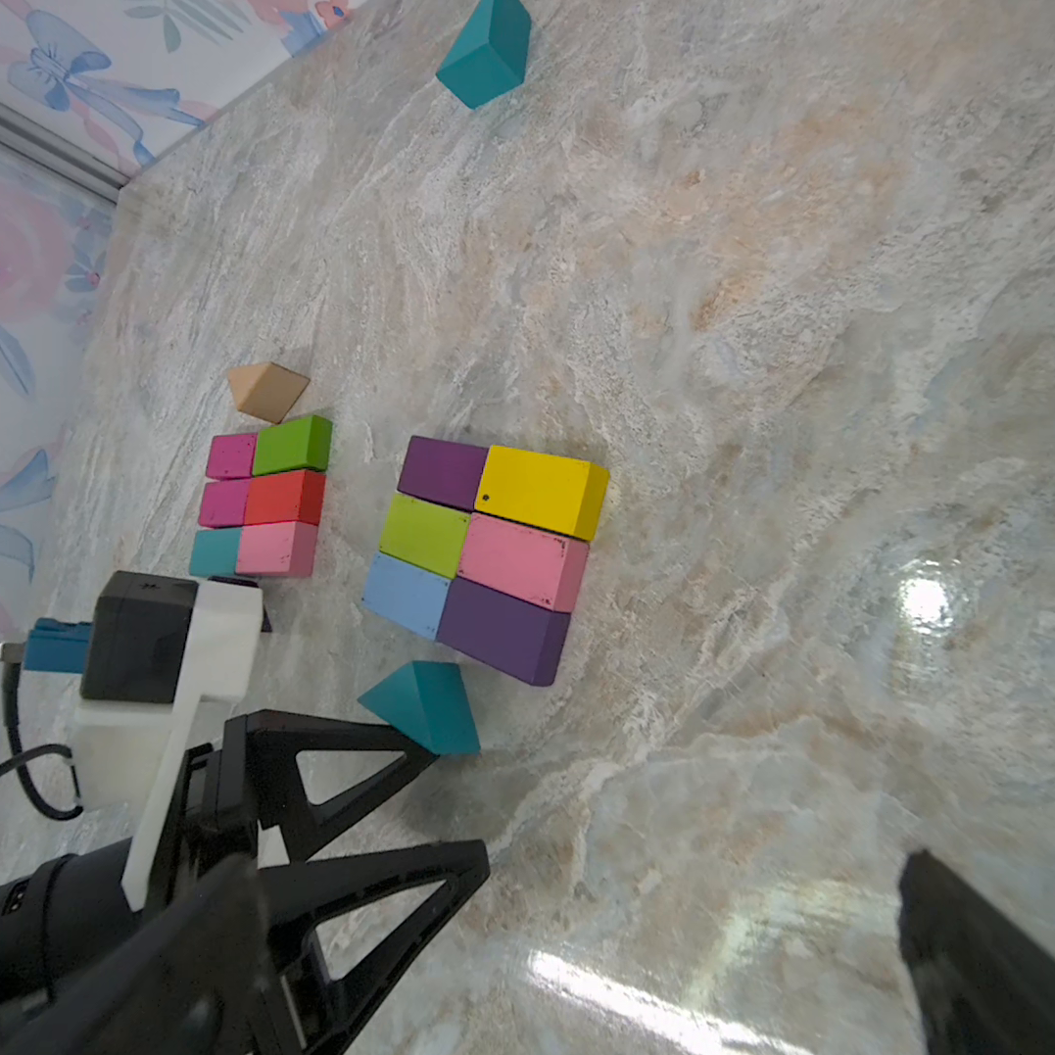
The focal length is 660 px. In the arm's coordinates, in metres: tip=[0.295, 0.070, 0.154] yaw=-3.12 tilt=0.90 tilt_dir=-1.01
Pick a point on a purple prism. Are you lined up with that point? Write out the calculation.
Purple prism: pixel (504, 631)
Spot straight below the gripper: (839, 795)
Offset right in the picture ~ -0.132 m
Offset up in the picture ~ 0.055 m
Picture right, in the arm's axes = (cos(yaw), sin(yaw)) = (cos(-3.12), sin(-3.12)) = (-1.000, -0.022)
Picture up, in the arm's axes = (-sin(yaw), cos(yaw)) = (0.022, -1.000)
Move = offset right * picture right + offset up * picture up = -0.132 * (-1.000, -0.022) + 0.055 * (0.022, -1.000) = (0.133, -0.052) m
Target = tip + move = (0.295, 0.070) + (0.133, -0.052) = (0.428, 0.018) m
Length of the move = sqrt(0.133**2 + (-0.052)**2) = 0.143 m
Lined up (within 0.02 m)? 0.143 >= 0.02, so no
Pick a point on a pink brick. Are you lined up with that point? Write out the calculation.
Pink brick: pixel (524, 561)
Spot straight below the gripper: (839, 795)
Offset right in the picture ~ -0.122 m
Offset up in the picture ~ 0.083 m
Picture right, in the arm's axes = (cos(yaw), sin(yaw)) = (cos(-3.12), sin(-3.12)) = (-1.000, -0.022)
Picture up, in the arm's axes = (-sin(yaw), cos(yaw)) = (0.022, -1.000)
Move = offset right * picture right + offset up * picture up = -0.122 * (-1.000, -0.022) + 0.083 * (0.022, -1.000) = (0.124, -0.080) m
Target = tip + move = (0.295, 0.070) + (0.124, -0.080) = (0.419, -0.010) m
Length of the move = sqrt(0.124**2 + (-0.080)**2) = 0.148 m
Lined up (within 0.02 m)? 0.148 >= 0.02, so no
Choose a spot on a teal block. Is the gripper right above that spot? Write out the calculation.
Teal block: pixel (485, 68)
Spot straight below the gripper: (839, 795)
Offset right in the picture ~ -0.153 m
Offset up in the picture ~ 0.343 m
Picture right, in the arm's axes = (cos(yaw), sin(yaw)) = (cos(-3.12), sin(-3.12)) = (-1.000, -0.022)
Picture up, in the arm's axes = (-sin(yaw), cos(yaw)) = (0.022, -1.000)
Move = offset right * picture right + offset up * picture up = -0.153 * (-1.000, -0.022) + 0.343 * (0.022, -1.000) = (0.161, -0.340) m
Target = tip + move = (0.295, 0.070) + (0.161, -0.340) = (0.456, -0.270) m
Length of the move = sqrt(0.161**2 + (-0.340)**2) = 0.376 m
Lined up (within 0.02 m)? 0.376 >= 0.02, so no
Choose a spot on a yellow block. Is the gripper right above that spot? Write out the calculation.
Yellow block: pixel (537, 488)
Spot straight below the gripper: (839, 795)
Offset right in the picture ~ -0.116 m
Offset up in the picture ~ 0.113 m
Picture right, in the arm's axes = (cos(yaw), sin(yaw)) = (cos(-3.12), sin(-3.12)) = (-1.000, -0.022)
Picture up, in the arm's axes = (-sin(yaw), cos(yaw)) = (0.022, -1.000)
Move = offset right * picture right + offset up * picture up = -0.116 * (-1.000, -0.022) + 0.113 * (0.022, -1.000) = (0.118, -0.110) m
Target = tip + move = (0.295, 0.070) + (0.118, -0.110) = (0.413, -0.040) m
Length of the move = sqrt(0.118**2 + (-0.110)**2) = 0.161 m
Lined up (within 0.02 m)? 0.161 >= 0.02, so no
